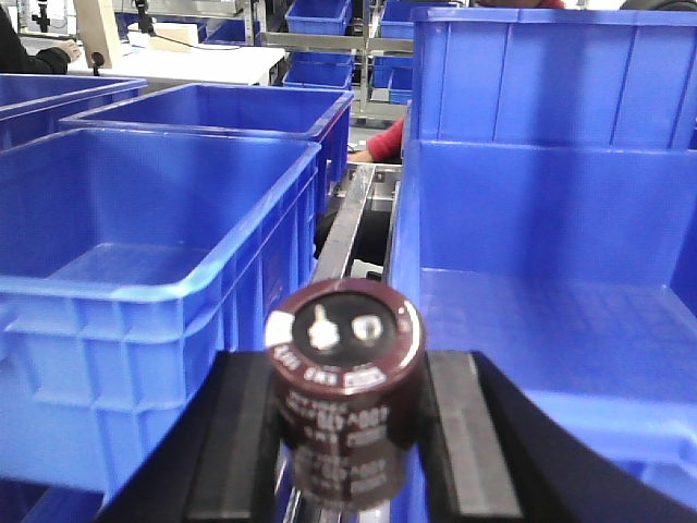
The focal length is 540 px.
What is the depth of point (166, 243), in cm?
70.5
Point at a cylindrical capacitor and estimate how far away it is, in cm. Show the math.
Pixel: (344, 340)
Endpoints: (279, 407), (422, 381)
Size in the image = √((422 − 279)² + (407 − 381)²) = 145 px
True size ≈ 2.6 cm
Distance from the camera = focal length × true size ÷ size in the image = 540 × 2.6 ÷ 145 = 9.7 cm
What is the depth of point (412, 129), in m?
0.651
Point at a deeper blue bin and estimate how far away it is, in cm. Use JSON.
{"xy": [194, 108], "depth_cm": 104.7}
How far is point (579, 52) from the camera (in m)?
0.579
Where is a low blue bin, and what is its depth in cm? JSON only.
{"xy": [542, 258], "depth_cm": 64.7}
